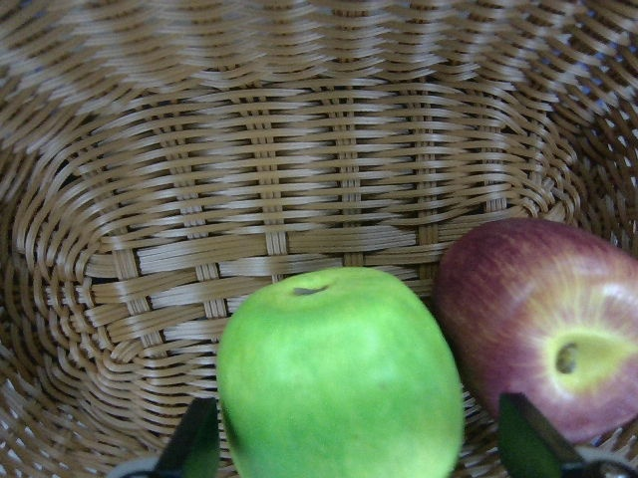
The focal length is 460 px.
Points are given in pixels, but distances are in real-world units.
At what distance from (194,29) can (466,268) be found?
12.4cm

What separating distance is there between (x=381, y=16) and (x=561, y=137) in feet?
0.346

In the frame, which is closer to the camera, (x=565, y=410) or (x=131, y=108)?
(x=565, y=410)

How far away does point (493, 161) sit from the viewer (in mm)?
206

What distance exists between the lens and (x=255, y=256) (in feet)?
0.645

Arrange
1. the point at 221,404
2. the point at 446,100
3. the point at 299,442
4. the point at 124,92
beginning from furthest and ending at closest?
1. the point at 446,100
2. the point at 124,92
3. the point at 221,404
4. the point at 299,442

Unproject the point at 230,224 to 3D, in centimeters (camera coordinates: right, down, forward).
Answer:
(-3.8, -0.6, 19.3)

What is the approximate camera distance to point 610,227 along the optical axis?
21.9 centimetres

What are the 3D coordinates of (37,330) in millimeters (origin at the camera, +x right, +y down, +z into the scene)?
(-118, 38, 192)

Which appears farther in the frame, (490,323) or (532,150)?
(532,150)

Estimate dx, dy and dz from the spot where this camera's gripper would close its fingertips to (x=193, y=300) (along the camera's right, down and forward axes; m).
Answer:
(-0.065, -0.032, 0.035)

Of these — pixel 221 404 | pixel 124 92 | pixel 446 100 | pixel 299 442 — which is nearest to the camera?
pixel 299 442

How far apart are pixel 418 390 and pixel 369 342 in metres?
0.020

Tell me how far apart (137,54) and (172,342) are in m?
0.115

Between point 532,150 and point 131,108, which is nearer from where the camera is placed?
point 131,108

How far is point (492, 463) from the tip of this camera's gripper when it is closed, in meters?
0.094

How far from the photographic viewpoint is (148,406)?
20.0 centimetres

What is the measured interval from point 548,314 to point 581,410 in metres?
0.033

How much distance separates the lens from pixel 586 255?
0.141m

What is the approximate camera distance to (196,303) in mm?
197

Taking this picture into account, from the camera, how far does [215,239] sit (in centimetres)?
19.3

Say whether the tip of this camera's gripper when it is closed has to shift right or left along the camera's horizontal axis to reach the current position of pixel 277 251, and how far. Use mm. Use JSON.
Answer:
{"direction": "left", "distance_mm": 30}

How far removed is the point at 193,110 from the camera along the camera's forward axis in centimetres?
18.4

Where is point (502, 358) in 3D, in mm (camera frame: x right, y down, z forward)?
(56, 37, 143)

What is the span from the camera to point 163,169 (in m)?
0.185

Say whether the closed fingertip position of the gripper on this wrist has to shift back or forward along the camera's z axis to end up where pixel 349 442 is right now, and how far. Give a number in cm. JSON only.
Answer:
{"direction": "back", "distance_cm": 3.5}
